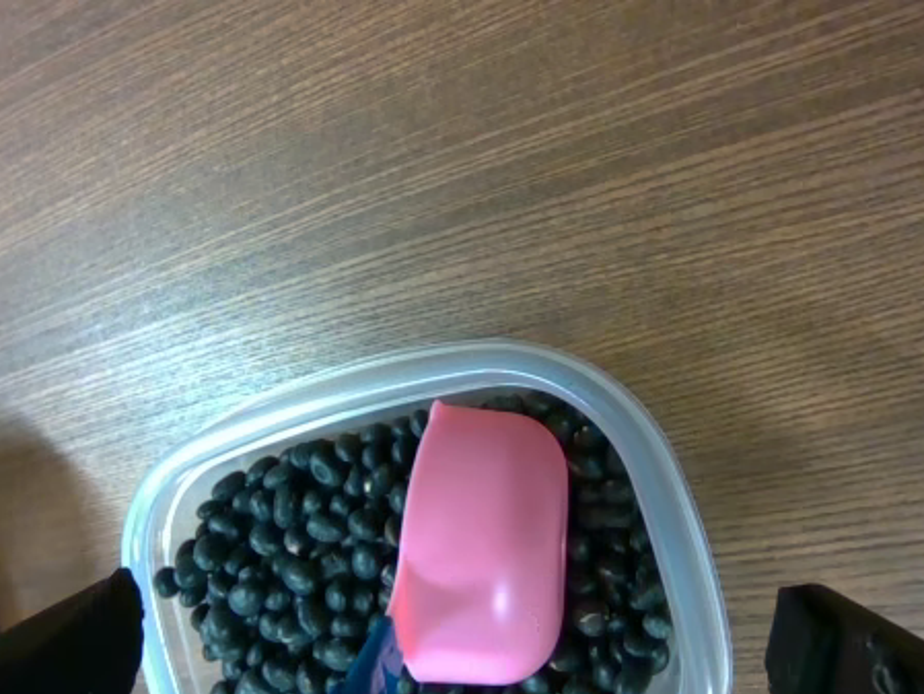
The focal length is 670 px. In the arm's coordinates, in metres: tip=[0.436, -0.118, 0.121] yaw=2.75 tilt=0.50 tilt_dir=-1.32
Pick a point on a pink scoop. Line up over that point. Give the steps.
Pink scoop: pixel (480, 575)
Going straight down, the gripper lands at: (563, 500)
Gap right in the image ≈ -0.015 m
Gap up in the image ≈ -0.015 m
Image right, in the arm's axes = (cos(yaw), sin(yaw)) = (cos(2.75), sin(2.75)) = (-0.924, 0.382)
Image up, in the arm's axes = (-sin(yaw), cos(yaw)) = (-0.382, -0.924)
Move = gap right × image right + gap up × image up = -0.015 × (-0.924, 0.382) + (-0.015) × (-0.382, -0.924) = (0.020, 0.008) m
Goal = tip + move = (0.436, -0.118) + (0.020, 0.008) = (0.456, -0.110) m
Length of the move = √(0.020² + 0.008²) = 0.022 m
Lined up already (within 0.02 m)? 0.022 ≥ 0.02, so no
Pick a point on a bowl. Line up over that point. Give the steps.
Bowl: pixel (346, 398)
Going straight down, the gripper lands at: (563, 500)
Gap right in the image ≈ -0.052 m
Gap up in the image ≈ 0.025 m
Image right, in the arm's axes = (cos(yaw), sin(yaw)) = (cos(2.75), sin(2.75)) = (-0.924, 0.382)
Image up, in the arm's axes = (-sin(yaw), cos(yaw)) = (-0.382, -0.924)
Move = gap right × image right + gap up × image up = -0.052 × (-0.924, 0.382) + 0.025 × (-0.382, -0.924) = (0.038, -0.043) m
Goal = tip + move = (0.436, -0.118) + (0.038, -0.043) = (0.474, -0.161) m
Length of the move = √(0.038² + (-0.043)²) = 0.057 m
Lined up already (within 0.02 m)? 0.057 ≥ 0.02, so no
